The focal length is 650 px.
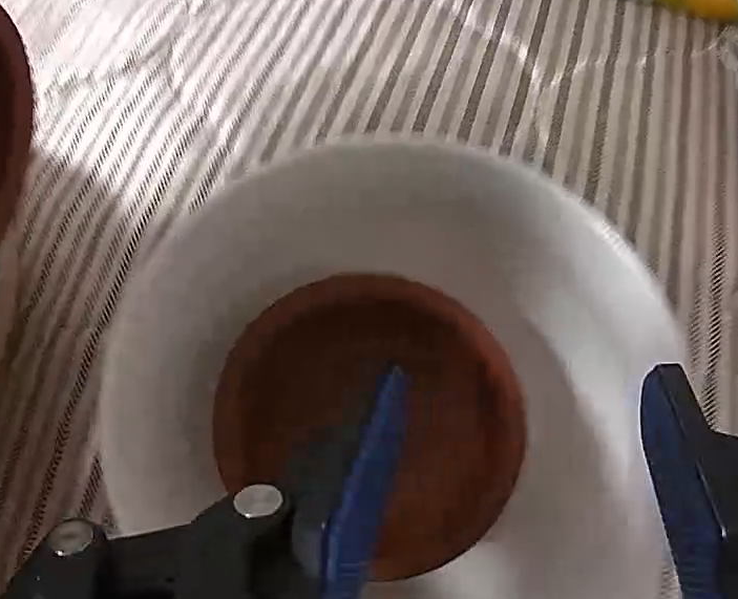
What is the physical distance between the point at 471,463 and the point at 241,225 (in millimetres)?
75

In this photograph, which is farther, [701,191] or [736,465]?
[701,191]

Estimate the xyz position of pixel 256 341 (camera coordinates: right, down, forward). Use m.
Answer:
(-0.027, 0.010, 0.152)

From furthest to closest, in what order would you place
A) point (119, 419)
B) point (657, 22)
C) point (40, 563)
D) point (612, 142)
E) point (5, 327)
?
point (657, 22), point (612, 142), point (5, 327), point (119, 419), point (40, 563)

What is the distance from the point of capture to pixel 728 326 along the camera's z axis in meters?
0.184

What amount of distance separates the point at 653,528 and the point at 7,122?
5.85 inches

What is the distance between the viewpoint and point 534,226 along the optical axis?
0.141 m

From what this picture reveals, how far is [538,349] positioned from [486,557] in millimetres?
50

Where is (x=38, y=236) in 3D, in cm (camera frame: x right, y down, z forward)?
(-12.2, -1.8, 21.4)

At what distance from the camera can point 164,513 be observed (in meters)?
0.126

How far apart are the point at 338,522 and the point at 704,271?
162 mm

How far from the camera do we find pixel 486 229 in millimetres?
148

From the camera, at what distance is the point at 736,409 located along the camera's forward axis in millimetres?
172

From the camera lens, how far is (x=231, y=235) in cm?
14.5

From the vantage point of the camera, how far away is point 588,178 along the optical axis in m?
0.207

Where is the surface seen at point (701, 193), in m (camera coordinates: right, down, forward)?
(0.115, -0.036, 0.202)

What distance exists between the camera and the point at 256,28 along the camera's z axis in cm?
24.4

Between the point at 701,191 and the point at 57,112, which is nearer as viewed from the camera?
the point at 701,191

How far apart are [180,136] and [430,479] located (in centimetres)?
15.3

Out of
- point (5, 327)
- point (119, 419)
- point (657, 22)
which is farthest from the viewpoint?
point (657, 22)

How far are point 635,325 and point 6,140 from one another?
135 millimetres

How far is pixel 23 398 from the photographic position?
19.1 cm

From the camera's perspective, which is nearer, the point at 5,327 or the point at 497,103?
the point at 5,327
